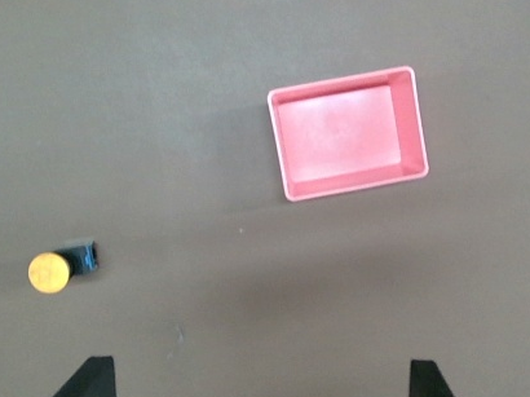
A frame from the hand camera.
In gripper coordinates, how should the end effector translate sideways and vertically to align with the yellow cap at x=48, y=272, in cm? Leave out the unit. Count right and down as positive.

(-22.8, 5.5)

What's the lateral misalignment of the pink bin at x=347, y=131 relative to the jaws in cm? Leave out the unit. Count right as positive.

6.6

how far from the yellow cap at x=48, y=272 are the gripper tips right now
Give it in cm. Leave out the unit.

39.0

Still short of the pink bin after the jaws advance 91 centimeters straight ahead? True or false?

False.

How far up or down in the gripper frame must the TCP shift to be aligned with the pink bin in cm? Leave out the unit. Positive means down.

-8.0

